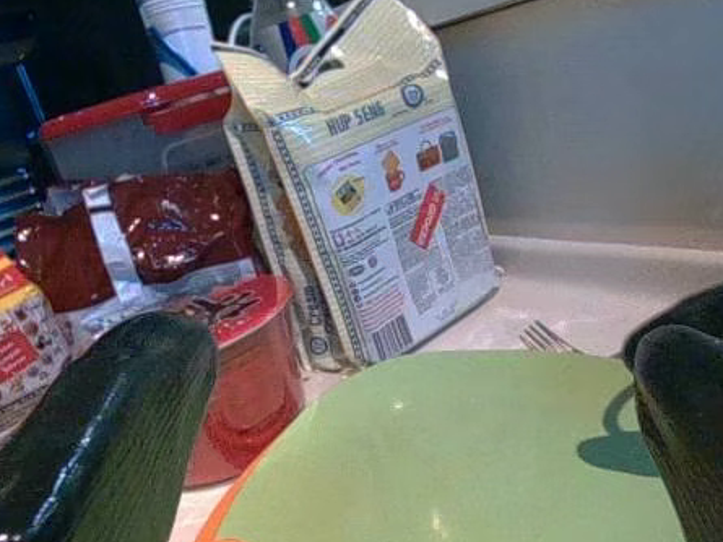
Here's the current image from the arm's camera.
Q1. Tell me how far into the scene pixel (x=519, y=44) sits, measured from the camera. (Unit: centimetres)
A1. approximately 43.3 centimetres

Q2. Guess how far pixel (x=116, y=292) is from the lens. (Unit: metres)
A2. approximately 0.436 metres

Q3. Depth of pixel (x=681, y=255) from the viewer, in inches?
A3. approximately 15.8 inches

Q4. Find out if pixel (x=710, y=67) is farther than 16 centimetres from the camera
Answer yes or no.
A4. yes

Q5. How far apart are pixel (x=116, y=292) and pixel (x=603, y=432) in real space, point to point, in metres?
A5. approximately 0.312 metres

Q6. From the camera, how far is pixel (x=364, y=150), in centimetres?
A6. approximately 41.4 centimetres

